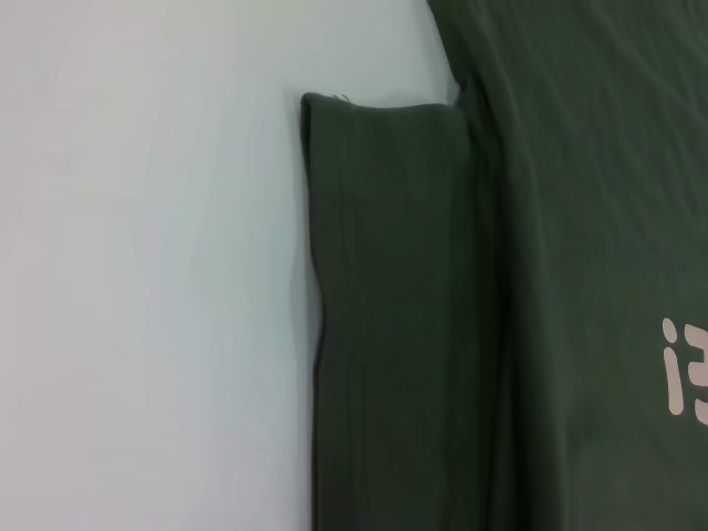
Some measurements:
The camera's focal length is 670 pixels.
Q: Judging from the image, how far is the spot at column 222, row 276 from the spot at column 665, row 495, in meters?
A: Around 0.231 meters
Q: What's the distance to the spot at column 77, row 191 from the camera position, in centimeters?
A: Around 18.5 centimeters
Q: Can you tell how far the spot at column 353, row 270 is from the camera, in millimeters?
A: Around 235 millimeters
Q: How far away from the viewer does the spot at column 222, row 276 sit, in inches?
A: Around 8.1 inches
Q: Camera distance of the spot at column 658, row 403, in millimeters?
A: Around 324 millimeters
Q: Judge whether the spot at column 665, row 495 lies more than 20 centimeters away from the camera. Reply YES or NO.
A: YES
